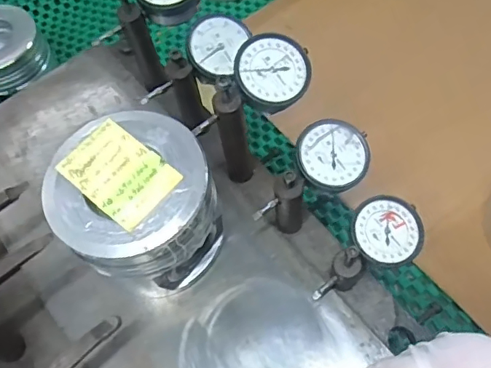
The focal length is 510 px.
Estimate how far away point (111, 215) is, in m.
0.34
